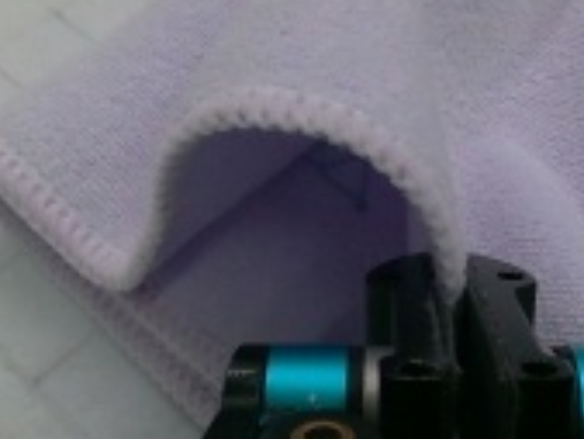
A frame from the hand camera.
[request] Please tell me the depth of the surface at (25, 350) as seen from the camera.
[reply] 137 millimeters
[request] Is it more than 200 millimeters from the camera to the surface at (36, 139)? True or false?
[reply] false
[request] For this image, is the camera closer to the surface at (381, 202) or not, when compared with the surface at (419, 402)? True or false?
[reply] false
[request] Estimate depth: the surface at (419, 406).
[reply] 78 millimeters
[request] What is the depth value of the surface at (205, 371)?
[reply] 120 millimeters
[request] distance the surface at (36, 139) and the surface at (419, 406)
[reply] 71 millimeters
